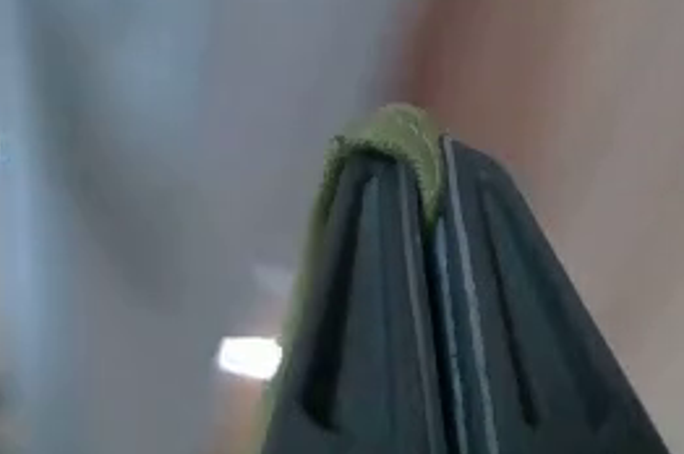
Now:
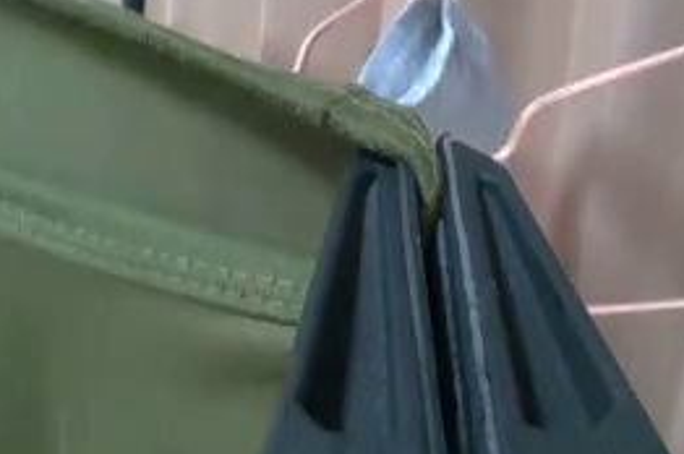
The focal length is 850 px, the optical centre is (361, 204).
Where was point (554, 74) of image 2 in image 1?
out of view
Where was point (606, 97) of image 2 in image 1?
out of view
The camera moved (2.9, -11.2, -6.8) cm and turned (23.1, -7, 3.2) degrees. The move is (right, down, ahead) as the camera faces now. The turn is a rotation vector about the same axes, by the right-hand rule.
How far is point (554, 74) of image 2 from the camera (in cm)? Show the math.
Same point in image 1: out of view, so can't triangulate
Estimated depth ≈ 63.8 cm
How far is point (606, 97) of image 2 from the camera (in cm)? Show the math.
Same point in image 1: out of view, so can't triangulate
Estimated depth ≈ 62.0 cm
